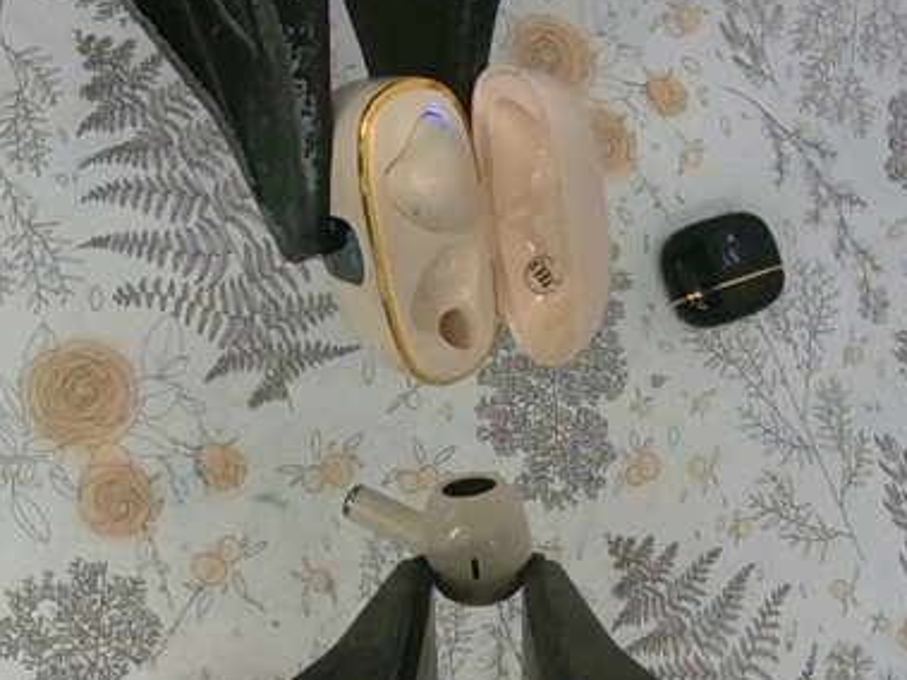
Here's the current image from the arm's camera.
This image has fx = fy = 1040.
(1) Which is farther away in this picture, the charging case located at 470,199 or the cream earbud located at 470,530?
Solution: charging case
